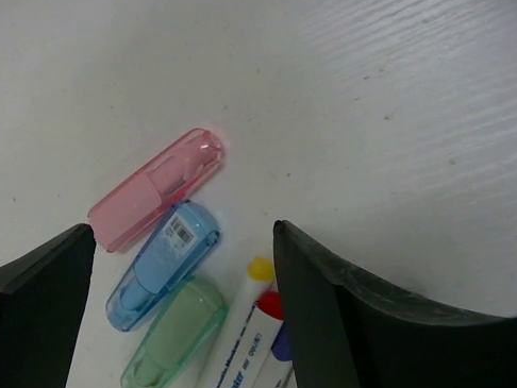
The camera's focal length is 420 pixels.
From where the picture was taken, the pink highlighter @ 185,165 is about 20 cm away.
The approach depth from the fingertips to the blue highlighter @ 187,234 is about 2 cm.
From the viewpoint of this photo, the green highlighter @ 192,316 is 20 cm away.
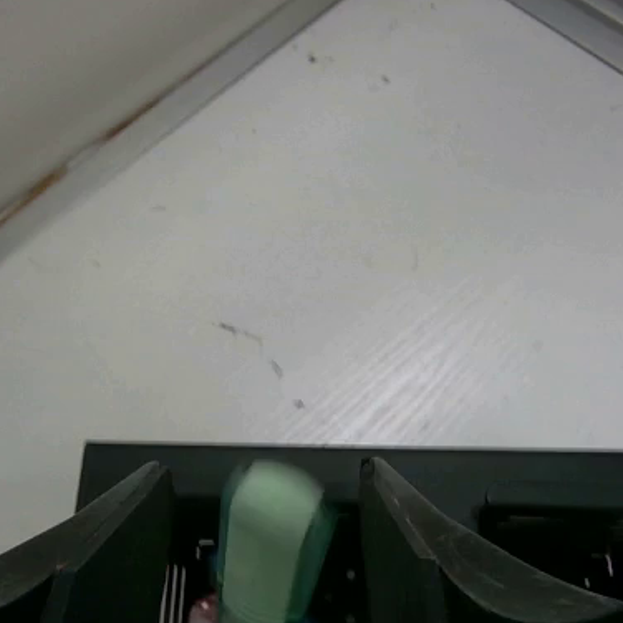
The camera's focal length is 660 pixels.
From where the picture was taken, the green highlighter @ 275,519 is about 15 cm away.
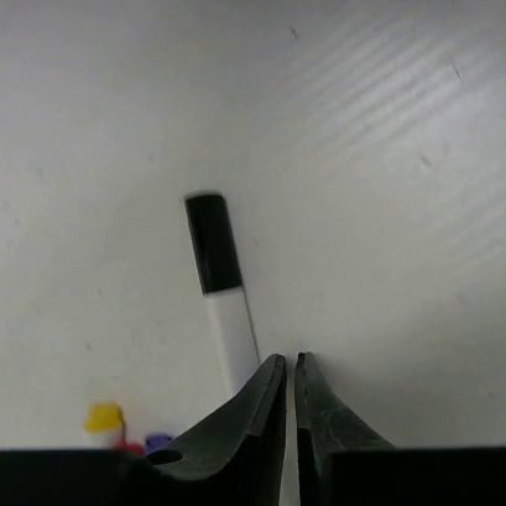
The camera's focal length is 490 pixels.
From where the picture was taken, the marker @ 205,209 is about 15 cm away.
